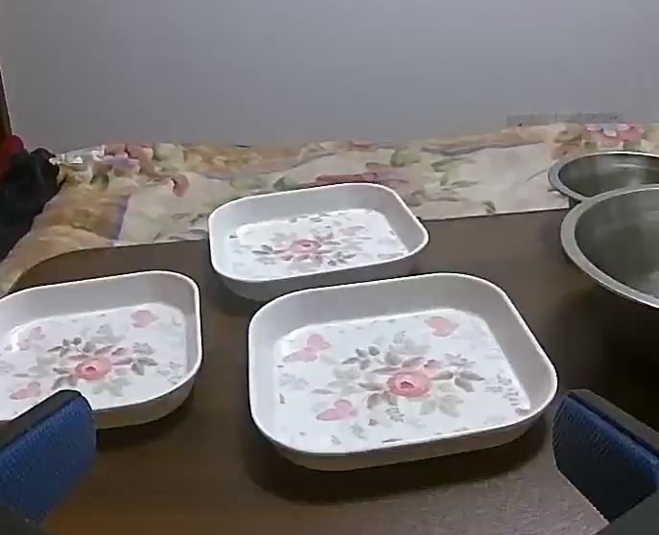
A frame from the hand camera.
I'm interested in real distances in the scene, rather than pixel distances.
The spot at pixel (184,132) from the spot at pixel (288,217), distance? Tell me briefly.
Best guess: 5.9 feet.

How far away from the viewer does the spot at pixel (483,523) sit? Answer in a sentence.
I'd say 0.9 feet.

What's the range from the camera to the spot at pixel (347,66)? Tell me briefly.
Looks like 7.1 feet.

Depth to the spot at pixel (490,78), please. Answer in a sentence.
It's about 7.2 feet away.

